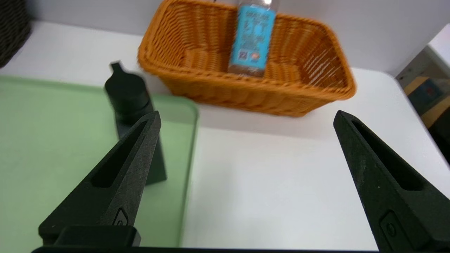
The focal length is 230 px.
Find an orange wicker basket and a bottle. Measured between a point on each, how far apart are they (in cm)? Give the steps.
Orange wicker basket: pixel (185, 48), depth: about 42.1 cm
Bottle: pixel (257, 11), depth: about 32.4 cm
Gap in the image plane: about 12.2 cm
Depth gap = 42.1 - 32.4 = 9.7 cm
Straight-line distance = sqrt(gap in the image plane^2 + depth gap^2) = sqrt(12.2^2 + 9.7^2) = 15.6 cm
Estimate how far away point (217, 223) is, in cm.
26.1
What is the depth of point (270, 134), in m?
0.351
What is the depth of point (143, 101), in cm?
18.6
